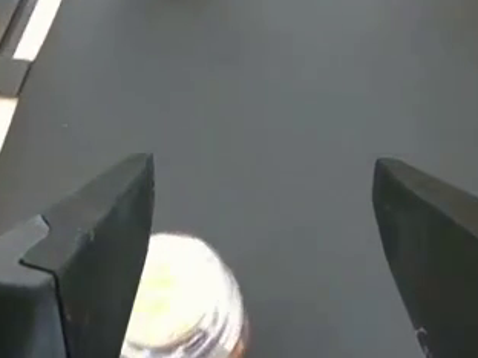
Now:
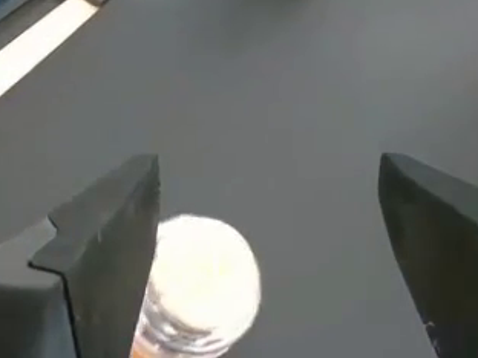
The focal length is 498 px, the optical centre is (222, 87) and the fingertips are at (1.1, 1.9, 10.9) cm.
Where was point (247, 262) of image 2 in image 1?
[215, 272]
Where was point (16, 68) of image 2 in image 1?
out of view
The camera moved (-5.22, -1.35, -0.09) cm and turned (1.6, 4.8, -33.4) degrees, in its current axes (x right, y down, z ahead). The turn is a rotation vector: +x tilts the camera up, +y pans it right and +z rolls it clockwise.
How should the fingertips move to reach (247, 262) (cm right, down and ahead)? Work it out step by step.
Match in image 1: (215, 272)
Lens distortion: small
With the camera's turn undone = (215, 272) rotated by (-1.6, -4.8, 33.4) degrees = (68, 242)
Disparity in x = 68 - 247 = -179 px
Pixels from centre = 68 - 222 = -154 px
Depth = (focal length · move right - pixels from centre · move ahead) / disparity = (498 · (-5.22) - (-154) · (-0.09)) / (-179) = (-2599.56 - 13.86) / (-179) = -2613.42 / (-179) = 14.6 cm
Right of the camera = (x - centre x) · depth / focal length = (247 - 222) · 14.6 / 498 = 0.7 cm
Down from the camera = (y - centre y) · depth / focal length = (262 - 87) · 14.6 / 498 = 5.1 cm
Offset = (right, down, depth) - fingertips = (0.7, 5.1, 14.6) - (1.1, 1.9, 10.9) = (-0.4, 3.2, 3.7) cm
Between the fingers? no
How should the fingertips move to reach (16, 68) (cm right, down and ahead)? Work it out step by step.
Match in image 1: out of view, so can't triangulate
Estimated depth ≈ 22.5 cm
Right of the camera = (x - centre x) · depth / focal length = (16 - 222) · 22.5 / 498 = -9.3 cm
Down from the camera = (y - centre y) · depth / focal length = (68 - 87) · 22.5 / 498 = -0.9 cm
Offset = (right, down, depth) - fingertips = (-9.3, -0.9, 22.5) - (1.1, 1.9, 10.9) = (-10.4, -2.8, 11.6) cm
Between the fingers? no
